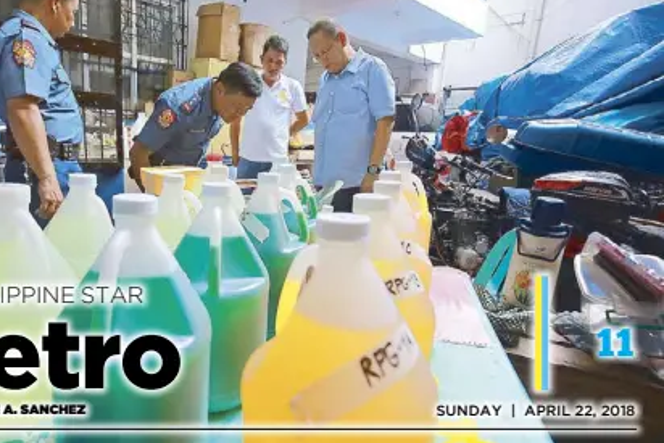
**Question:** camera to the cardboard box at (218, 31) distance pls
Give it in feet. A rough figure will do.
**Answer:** 13 ft.

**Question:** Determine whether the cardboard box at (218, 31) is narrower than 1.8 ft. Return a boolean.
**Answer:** True

